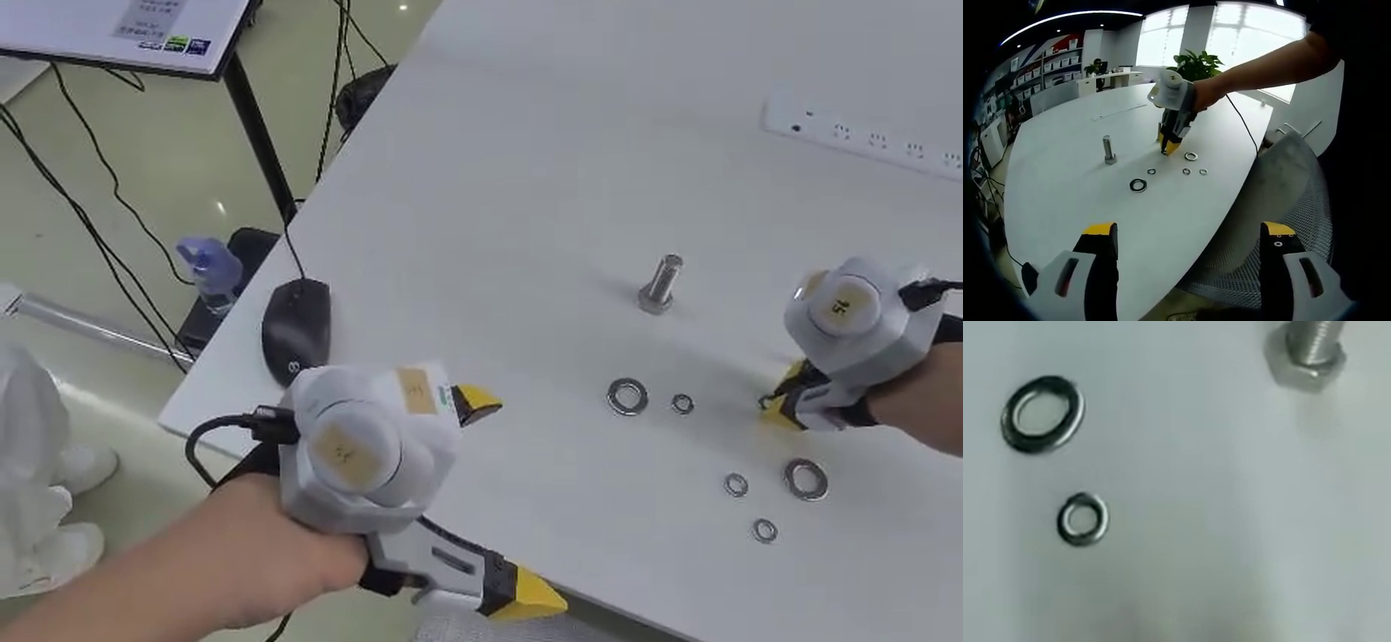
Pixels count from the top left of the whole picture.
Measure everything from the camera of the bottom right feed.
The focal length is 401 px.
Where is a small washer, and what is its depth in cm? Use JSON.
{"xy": [1082, 520], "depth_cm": 13.9}
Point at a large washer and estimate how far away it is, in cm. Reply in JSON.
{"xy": [1039, 416], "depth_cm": 14.9}
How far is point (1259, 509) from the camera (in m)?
0.140
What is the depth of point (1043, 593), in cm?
13.3
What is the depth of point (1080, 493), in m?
0.141
